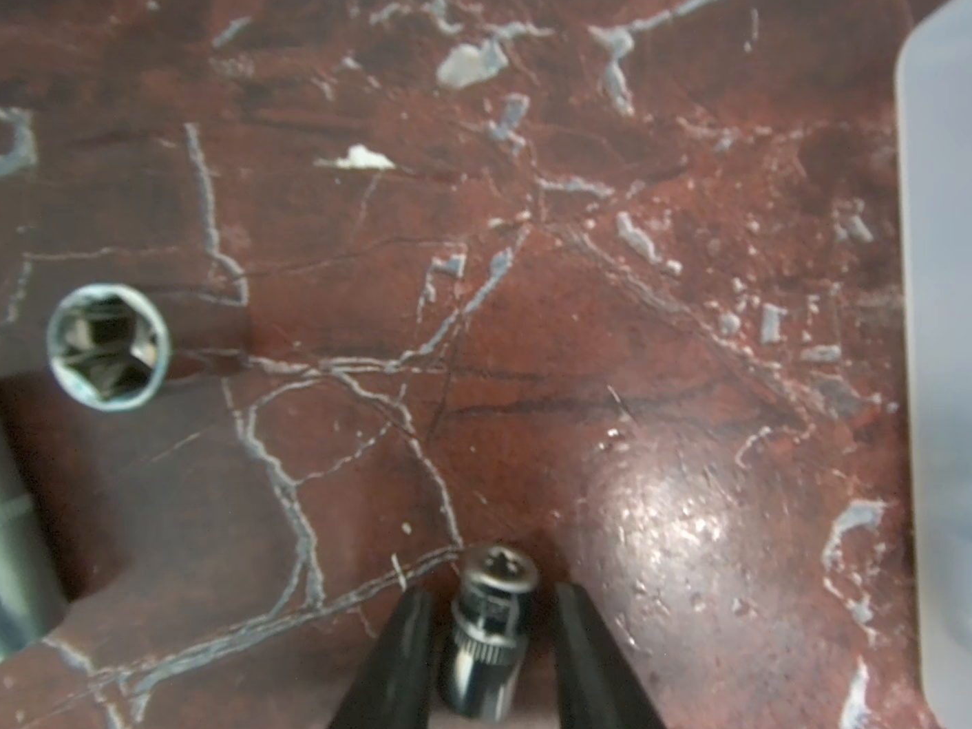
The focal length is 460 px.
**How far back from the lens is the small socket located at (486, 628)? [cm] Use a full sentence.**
In camera coordinates, the small socket located at (486, 628) has a depth of 9.0 centimeters.

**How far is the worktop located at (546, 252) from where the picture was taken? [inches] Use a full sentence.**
In this image, the depth of the worktop located at (546, 252) is roughly 3.6 inches.

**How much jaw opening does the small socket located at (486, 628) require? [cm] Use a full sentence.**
A gripper closing on the small socket located at (486, 628) needs an opening of about 1.5 centimeters.

